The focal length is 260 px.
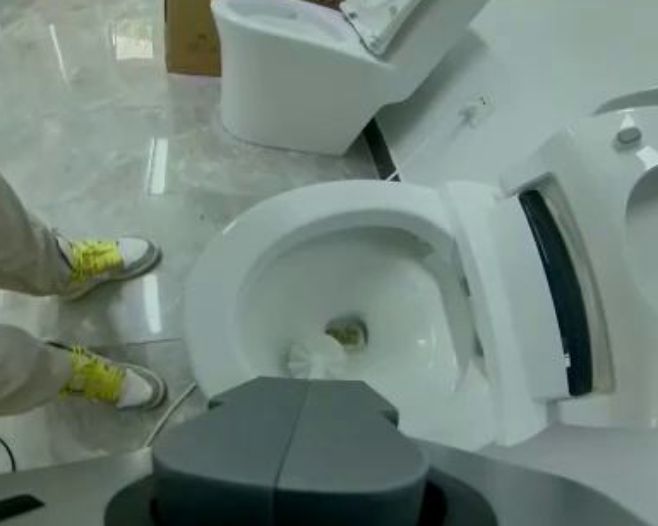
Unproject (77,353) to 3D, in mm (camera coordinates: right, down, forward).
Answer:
(-471, 154, 336)

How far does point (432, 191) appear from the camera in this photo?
43.3 cm

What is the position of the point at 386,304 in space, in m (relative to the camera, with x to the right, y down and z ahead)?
(0.116, 0.081, 0.513)

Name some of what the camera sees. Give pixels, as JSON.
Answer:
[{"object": "bowl", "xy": [254, 283]}]

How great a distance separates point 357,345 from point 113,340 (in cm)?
56.2

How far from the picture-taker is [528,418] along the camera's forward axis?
0.940ft

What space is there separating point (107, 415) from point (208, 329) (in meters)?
0.504

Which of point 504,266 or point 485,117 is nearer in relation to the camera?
point 504,266

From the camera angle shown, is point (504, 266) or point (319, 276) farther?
point (319, 276)

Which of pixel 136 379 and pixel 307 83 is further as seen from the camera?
pixel 307 83

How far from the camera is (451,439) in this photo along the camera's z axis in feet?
0.894

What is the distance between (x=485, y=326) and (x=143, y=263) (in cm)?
70.3

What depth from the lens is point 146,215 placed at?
60.7 centimetres

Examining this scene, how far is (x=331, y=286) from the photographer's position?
48.1cm

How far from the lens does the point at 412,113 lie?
85.9 centimetres

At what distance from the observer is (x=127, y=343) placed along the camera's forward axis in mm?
472

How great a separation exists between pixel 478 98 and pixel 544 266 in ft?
1.861

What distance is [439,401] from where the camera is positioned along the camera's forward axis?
362 millimetres
